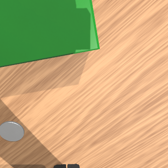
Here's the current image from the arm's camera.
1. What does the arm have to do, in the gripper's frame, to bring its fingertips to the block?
2.4 centimeters to the left, 8.1 centimeters up and 3.2 centimeters forward, gripper frame.
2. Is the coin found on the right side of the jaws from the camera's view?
No.
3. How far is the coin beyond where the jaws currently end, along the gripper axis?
7.5 centimeters.
